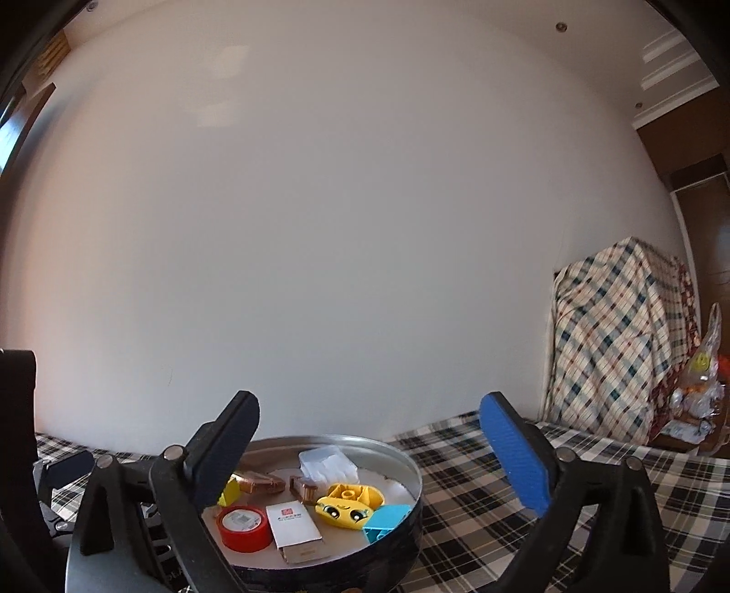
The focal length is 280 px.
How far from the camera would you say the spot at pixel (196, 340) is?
The spot at pixel (196, 340) sits 40.9 cm from the camera.
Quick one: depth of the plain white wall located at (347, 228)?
From where the picture was taken, the plain white wall located at (347, 228) is about 48.0 cm away.
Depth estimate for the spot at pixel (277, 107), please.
The distance from the camera to the spot at pixel (277, 107) is 44.9 cm.
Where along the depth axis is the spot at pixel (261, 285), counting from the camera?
The image puts the spot at pixel (261, 285) at a depth of 44.1 cm.
